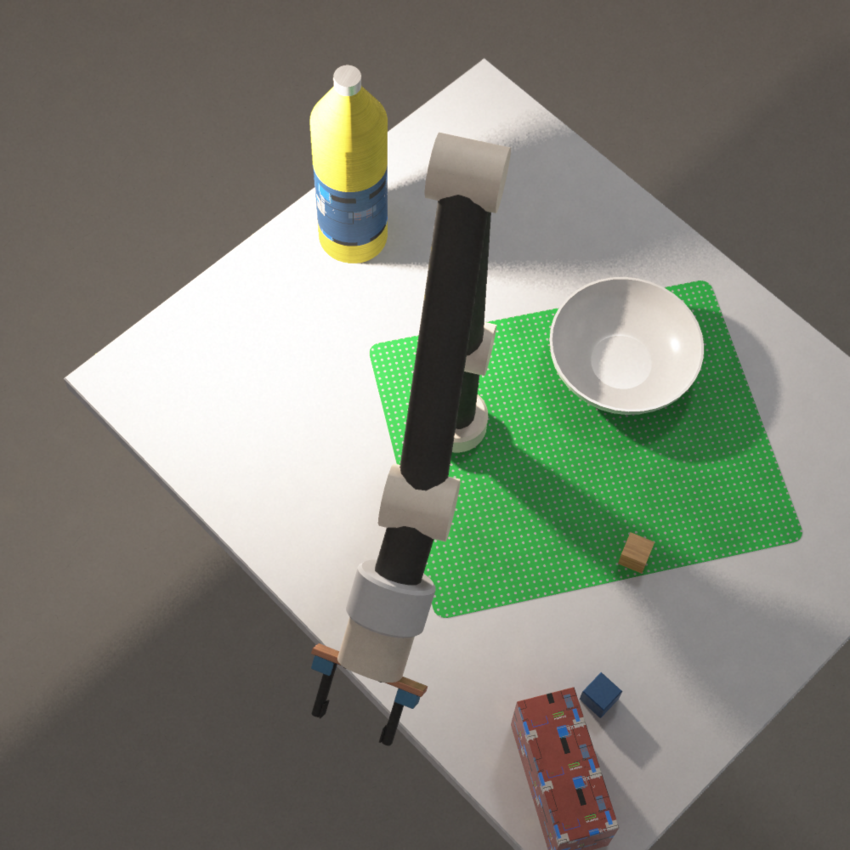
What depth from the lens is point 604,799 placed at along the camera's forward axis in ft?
5.112

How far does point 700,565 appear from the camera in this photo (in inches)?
69.69

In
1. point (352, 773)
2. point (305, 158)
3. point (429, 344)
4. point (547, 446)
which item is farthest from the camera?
point (305, 158)

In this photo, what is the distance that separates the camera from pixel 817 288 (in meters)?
2.958

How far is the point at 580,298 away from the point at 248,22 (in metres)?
1.603

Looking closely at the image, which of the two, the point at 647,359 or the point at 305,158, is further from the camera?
the point at 305,158

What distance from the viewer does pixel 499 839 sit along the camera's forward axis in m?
2.479

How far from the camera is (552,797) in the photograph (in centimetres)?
155.8

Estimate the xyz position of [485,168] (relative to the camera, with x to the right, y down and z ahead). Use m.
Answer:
(0.050, -0.210, 1.262)

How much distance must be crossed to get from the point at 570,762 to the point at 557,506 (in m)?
0.336

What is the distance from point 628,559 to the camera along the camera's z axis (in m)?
1.747

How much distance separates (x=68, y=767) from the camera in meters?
2.516

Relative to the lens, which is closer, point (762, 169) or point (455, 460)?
point (455, 460)

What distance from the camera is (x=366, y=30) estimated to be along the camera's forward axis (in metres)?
3.216

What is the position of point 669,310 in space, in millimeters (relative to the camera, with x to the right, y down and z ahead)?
(299, -140, 1885)

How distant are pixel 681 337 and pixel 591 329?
110 millimetres

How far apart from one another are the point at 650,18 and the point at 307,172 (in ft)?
2.684
